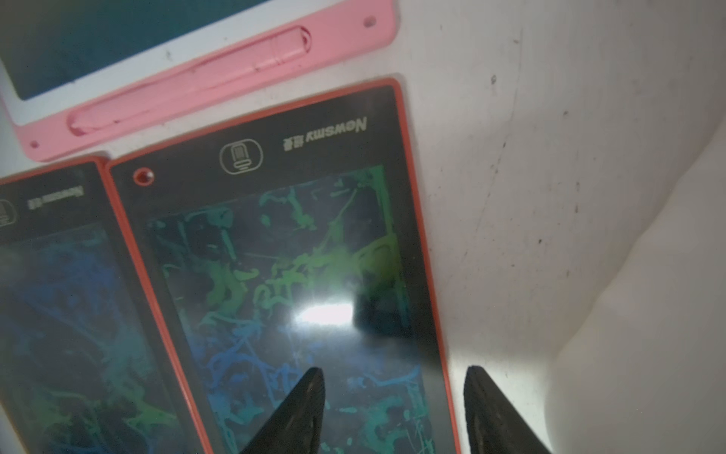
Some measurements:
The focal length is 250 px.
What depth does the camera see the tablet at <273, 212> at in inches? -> 4.3 inches
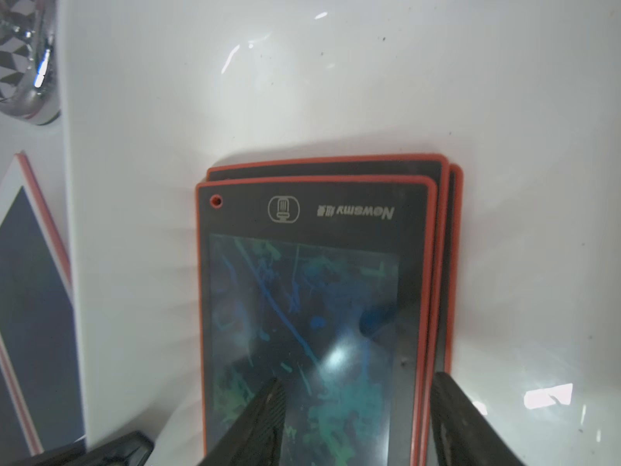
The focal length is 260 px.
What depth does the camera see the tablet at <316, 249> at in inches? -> 4.6 inches
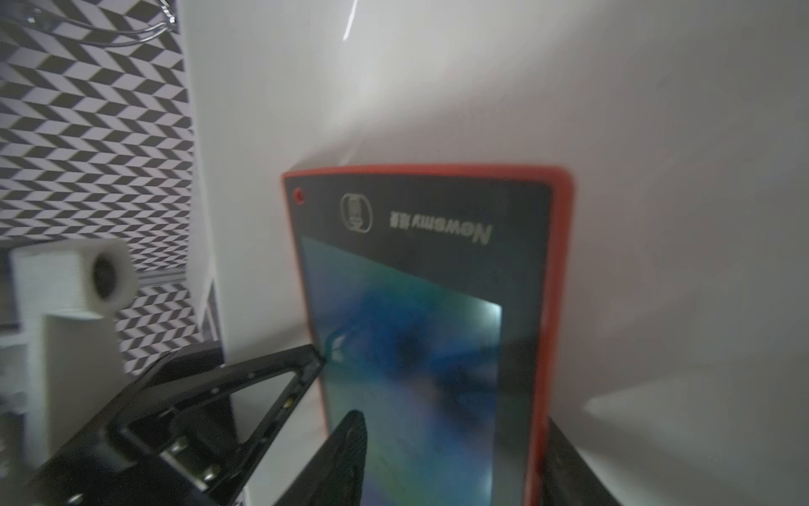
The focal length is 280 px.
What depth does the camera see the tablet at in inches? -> 3.2 inches
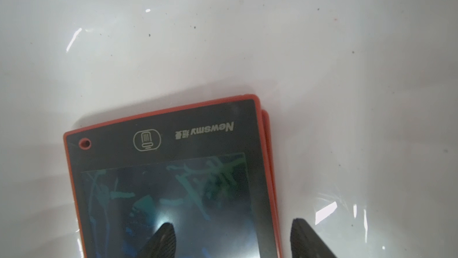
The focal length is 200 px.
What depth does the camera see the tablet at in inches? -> 4.5 inches
